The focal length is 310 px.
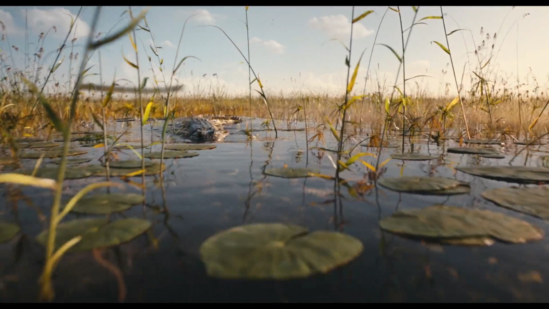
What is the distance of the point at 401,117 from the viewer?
6316 millimetres

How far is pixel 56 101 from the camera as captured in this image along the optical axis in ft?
14.6

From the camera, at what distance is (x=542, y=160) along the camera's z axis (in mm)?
2578

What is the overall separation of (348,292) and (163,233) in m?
0.66

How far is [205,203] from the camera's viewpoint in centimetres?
140

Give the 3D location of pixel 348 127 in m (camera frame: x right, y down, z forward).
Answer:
(1.48, -0.54, 6.11)

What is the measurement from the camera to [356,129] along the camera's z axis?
5.42m

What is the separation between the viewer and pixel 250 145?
3455 mm

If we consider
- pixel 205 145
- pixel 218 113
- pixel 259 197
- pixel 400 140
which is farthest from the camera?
pixel 218 113

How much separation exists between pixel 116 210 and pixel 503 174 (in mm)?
2145

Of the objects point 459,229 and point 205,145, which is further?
point 205,145

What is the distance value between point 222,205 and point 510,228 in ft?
3.62

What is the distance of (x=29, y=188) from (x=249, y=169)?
124cm

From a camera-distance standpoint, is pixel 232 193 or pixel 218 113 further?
pixel 218 113

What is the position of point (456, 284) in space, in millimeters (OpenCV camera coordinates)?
(468, 335, 790)

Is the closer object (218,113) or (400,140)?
(400,140)

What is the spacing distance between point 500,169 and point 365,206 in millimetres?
1236

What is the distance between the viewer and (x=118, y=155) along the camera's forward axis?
2.77 m

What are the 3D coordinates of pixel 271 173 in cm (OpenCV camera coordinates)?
(-2, 12, 195)

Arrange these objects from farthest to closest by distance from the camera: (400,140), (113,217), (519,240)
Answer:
(400,140) → (113,217) → (519,240)

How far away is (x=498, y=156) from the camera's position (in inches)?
106

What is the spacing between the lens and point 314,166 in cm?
231

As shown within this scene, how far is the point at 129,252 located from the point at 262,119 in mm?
6080
